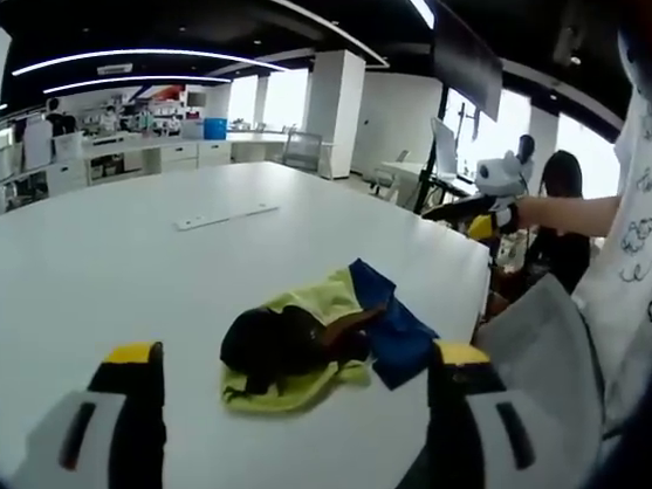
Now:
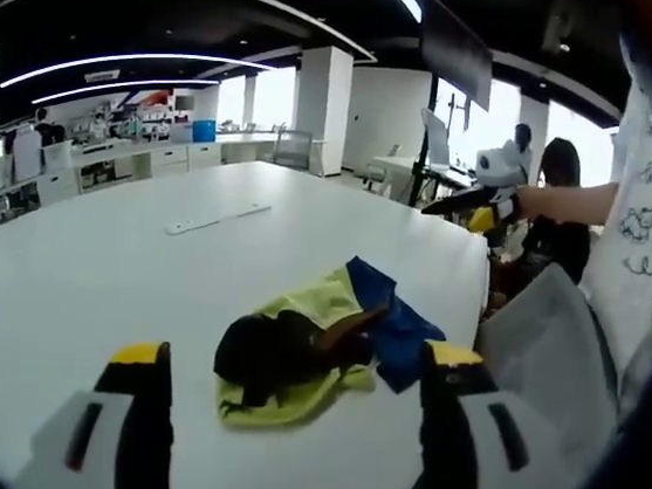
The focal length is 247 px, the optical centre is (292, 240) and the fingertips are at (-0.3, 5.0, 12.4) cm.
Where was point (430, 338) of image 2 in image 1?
[435, 339]
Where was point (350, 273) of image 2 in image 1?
[352, 274]
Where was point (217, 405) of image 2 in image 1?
[220, 391]
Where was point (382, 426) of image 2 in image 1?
[375, 419]
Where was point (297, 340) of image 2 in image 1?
[300, 334]
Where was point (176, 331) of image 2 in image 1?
[177, 329]
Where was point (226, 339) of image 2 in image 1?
[232, 330]
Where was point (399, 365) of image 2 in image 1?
[395, 363]
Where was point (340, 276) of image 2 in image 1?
[342, 277]
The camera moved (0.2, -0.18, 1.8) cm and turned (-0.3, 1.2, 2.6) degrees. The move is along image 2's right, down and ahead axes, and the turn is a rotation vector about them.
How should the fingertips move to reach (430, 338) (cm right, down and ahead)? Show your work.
Match in image 1: (435, 339)
Lens distortion: too large to triangulate
Depth ≈ 26.9 cm
Right of the camera ≈ 18.0 cm
Down from the camera ≈ 12.9 cm
Offset = (right, down, depth) − fingertips = (18.0, 12.9, 26.9) − (-0.3, 5.0, 12.4) = (18.3, 7.9, 14.5) cm
Is that point where the fingertips would close? no
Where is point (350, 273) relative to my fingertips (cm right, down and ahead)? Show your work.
Match in image 1: (352, 274)
Lens distortion: small
Without the rotation = (352, 274) rotated by (0.3, -1.2, -2.6) degrees = (348, 270)
Disparity in y = 270 − 273 = -3 px, too small to triangulate
Depth ≈ 36.6 cm
Right of the camera ≈ 8.8 cm
Down from the camera ≈ 4.9 cm
Offset = (right, down, depth) − fingertips = (8.8, 4.9, 36.6) − (-0.3, 5.0, 12.4) = (9.1, -0.1, 24.2) cm
Is that point where the fingertips would close? no
